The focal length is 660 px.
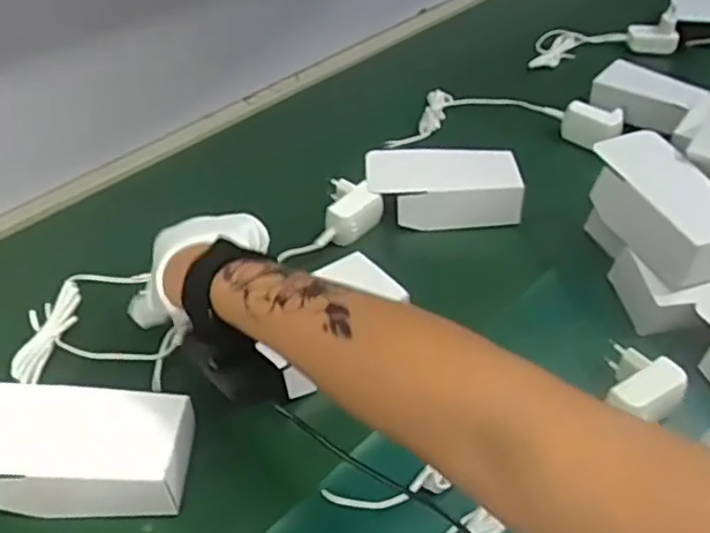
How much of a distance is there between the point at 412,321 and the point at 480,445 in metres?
0.065

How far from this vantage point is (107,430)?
0.429 m

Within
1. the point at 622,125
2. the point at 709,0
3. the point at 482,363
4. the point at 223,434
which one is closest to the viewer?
the point at 482,363

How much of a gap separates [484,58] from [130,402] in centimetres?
63.9

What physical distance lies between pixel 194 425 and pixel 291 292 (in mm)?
161

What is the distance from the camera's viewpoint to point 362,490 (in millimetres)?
416

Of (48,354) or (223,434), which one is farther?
(48,354)

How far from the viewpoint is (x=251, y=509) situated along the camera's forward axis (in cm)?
42.6

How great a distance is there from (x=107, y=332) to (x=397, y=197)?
28.0 cm

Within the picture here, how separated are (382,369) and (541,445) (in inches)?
3.18

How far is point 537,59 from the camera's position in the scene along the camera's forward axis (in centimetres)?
87.4

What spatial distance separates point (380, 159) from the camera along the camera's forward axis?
2.086 ft

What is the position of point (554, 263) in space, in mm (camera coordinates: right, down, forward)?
(192, -3, 630)

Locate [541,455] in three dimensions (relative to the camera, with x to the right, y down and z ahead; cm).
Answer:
(7.3, 7.4, 25.8)

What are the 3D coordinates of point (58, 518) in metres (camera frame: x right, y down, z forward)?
(-0.191, 0.162, 0.422)

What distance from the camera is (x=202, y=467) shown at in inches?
17.48

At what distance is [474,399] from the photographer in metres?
0.280

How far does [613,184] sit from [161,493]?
0.419 meters

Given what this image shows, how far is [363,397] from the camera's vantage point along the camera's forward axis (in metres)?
0.315

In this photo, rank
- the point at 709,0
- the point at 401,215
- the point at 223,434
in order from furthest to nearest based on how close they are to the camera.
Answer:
the point at 709,0 → the point at 401,215 → the point at 223,434

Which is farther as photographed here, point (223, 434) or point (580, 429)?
point (223, 434)

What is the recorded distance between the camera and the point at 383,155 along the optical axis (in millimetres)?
637

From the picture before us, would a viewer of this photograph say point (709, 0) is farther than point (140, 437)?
Yes
